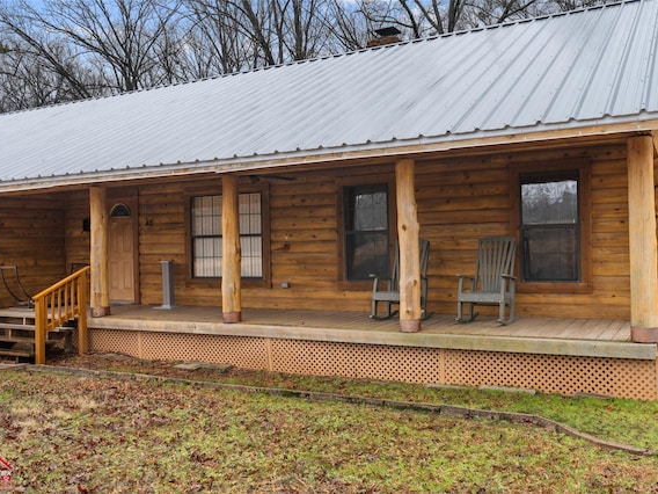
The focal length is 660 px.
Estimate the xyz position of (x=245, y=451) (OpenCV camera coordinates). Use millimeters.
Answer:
(-646, 1572, 5085)

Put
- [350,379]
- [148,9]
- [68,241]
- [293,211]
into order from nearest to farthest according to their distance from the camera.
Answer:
[350,379] < [293,211] < [68,241] < [148,9]

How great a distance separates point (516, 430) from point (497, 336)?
1632 millimetres

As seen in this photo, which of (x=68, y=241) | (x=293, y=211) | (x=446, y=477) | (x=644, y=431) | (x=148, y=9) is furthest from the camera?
(x=148, y=9)

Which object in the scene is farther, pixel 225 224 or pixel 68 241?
pixel 68 241

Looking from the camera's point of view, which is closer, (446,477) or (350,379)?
(446,477)

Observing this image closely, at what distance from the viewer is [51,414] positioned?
6.31m

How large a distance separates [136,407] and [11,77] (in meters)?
27.8

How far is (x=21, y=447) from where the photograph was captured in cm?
530

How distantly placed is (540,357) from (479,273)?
1728mm

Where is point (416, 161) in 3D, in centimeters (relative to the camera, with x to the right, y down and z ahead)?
(117, -114, 889)

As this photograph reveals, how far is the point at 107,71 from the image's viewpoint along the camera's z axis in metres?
29.9

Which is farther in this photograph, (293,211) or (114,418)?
(293,211)

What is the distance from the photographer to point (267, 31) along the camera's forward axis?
1025 inches

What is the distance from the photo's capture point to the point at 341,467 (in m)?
4.67

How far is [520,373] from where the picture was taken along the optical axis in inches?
272

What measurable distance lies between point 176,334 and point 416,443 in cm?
491

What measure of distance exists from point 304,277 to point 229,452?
5034 mm

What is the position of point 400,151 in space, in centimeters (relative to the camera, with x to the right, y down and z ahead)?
(73, -98, 683)

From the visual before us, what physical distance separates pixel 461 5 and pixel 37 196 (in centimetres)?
1693

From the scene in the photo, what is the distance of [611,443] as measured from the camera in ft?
16.4

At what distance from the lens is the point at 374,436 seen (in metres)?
5.37

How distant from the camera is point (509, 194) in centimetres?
841
